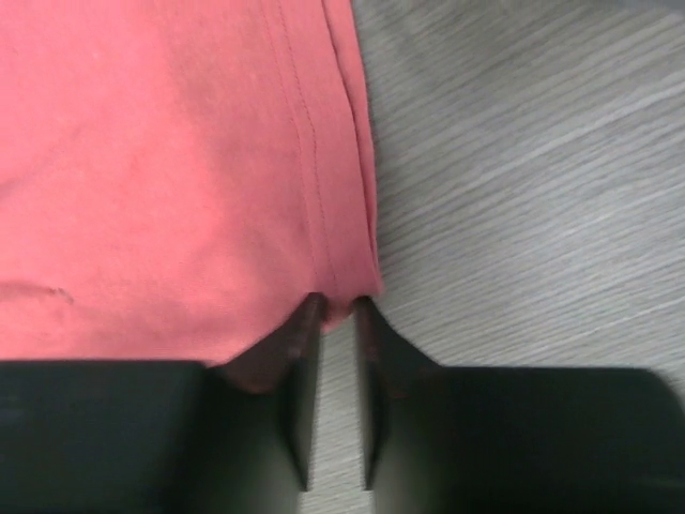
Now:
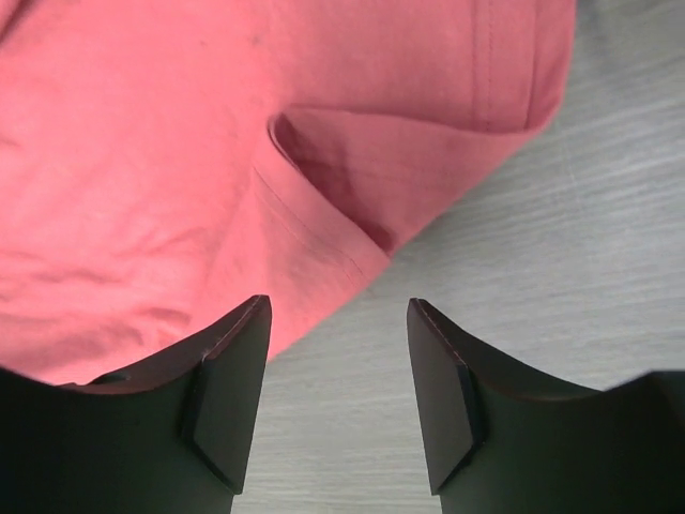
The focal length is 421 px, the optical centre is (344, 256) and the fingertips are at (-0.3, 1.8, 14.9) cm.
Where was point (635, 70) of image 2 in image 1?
[459, 81]
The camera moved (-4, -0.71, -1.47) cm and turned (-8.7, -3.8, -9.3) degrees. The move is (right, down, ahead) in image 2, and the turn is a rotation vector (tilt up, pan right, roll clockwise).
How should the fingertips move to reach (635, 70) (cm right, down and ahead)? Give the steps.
Same point in image 1: (459, 81)
Lens distortion: small
Corrected for the turn = (459, 81) rotated by (8.7, 3.8, 9.3) degrees = (535, 21)
Parallax in x = 535 − 635 = -100 px
Pixels from centre = 535 − 344 = 191 px
Depth = (focal length × move right − pixels from centre × move ahead) ÷ parallax = (421 × (-4) − 191 × (-1.47)) ÷ (-100) = (-1684 − (-280.77)) ÷ (-100) = -1403.23 ÷ (-100) = 14.0 cm
Right of the camera ≈ 9.8 cm
Down from the camera ≈ -6.3 cm
Offset = (right, down, depth) − fingertips = (9.8, -6.3, 14.0) − (-0.3, 1.8, 14.9) = (10.1, -8.1, -0.9) cm
Would the fingertips close on that exact spot? no
